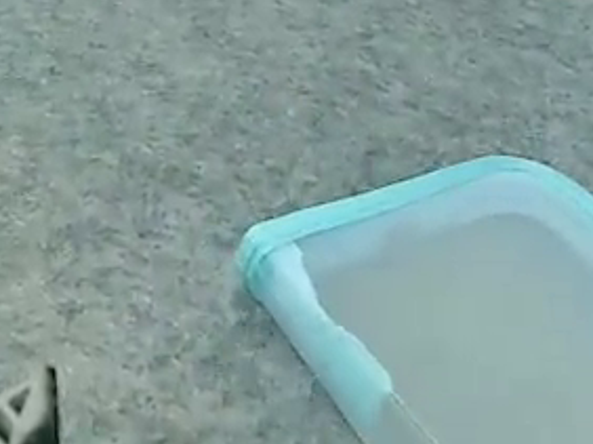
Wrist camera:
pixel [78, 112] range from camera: 29.8 centimetres
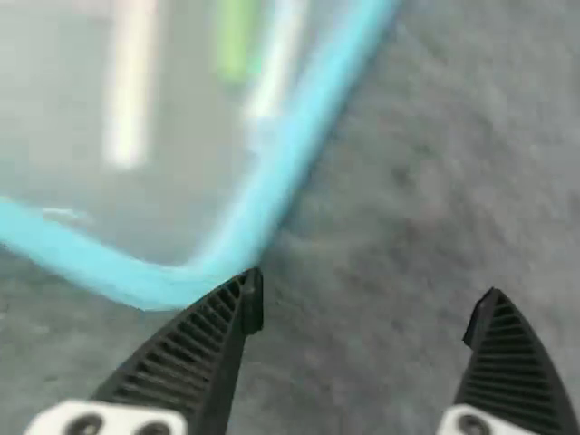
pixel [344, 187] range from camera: 15.7 centimetres
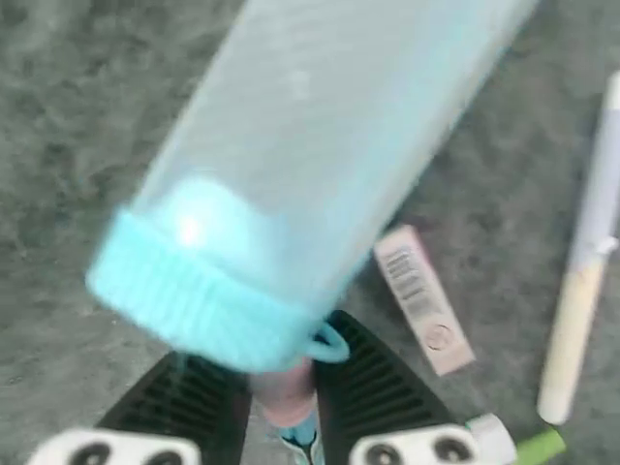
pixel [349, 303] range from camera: 17.3 centimetres
